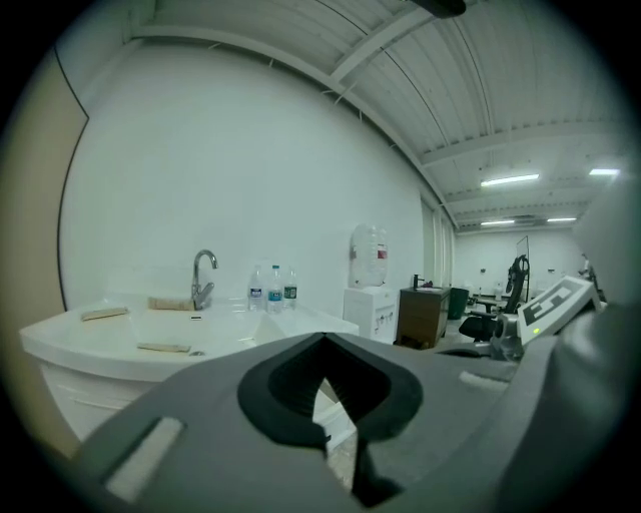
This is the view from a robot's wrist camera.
Can you tell how far the faucet near (200, 299) is from the camera? Roughly is fine.

511 mm.

As seen in the photo, which lies farther from the camera: the surface at (349, 307) or the surface at (391, 188)?

The surface at (391, 188).

does the surface at (321, 166) exceed 2000 mm in distance from the camera

No.

Find the depth of the surface at (287, 249). Roughly is fine.

848 mm.

distance camera the surface at (239, 225)
Roughly is fine.

694 mm.

Does the gap between the lens and the surface at (371, 192) exceed 980 mm?

Yes.

Checking: how far is the surface at (336, 223) from my camera right now? Roughly is fine.

1069 mm.

